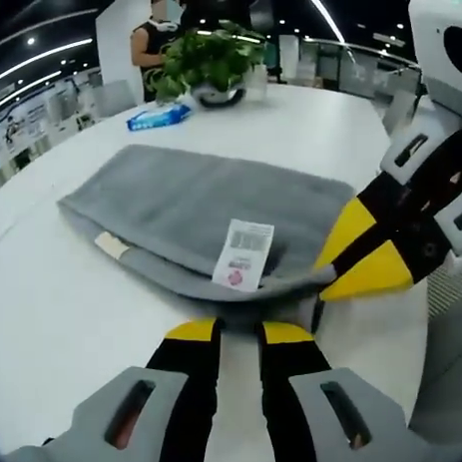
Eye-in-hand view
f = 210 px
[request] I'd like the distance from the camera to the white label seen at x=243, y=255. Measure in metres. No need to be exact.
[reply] In this image, the depth of the white label seen at x=243, y=255 is roughly 0.14 m.
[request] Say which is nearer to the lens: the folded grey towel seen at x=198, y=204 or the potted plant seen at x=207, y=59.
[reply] In the comparison between the folded grey towel seen at x=198, y=204 and the potted plant seen at x=207, y=59, the closer to the camera is the folded grey towel.
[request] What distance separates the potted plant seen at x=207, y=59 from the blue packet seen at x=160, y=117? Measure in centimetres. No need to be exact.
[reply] The distance of the potted plant seen at x=207, y=59 from the blue packet seen at x=160, y=117 is about 22 cm.
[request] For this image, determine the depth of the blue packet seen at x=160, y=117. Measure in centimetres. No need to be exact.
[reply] The blue packet seen at x=160, y=117 sits 48 cm from the camera.
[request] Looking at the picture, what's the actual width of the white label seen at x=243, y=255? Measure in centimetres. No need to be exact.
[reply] Measured across, the white label seen at x=243, y=255 comes to 3 cm.
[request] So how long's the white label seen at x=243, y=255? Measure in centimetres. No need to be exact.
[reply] A ruler laid along the white label seen at x=243, y=255 would read about 5 cm.
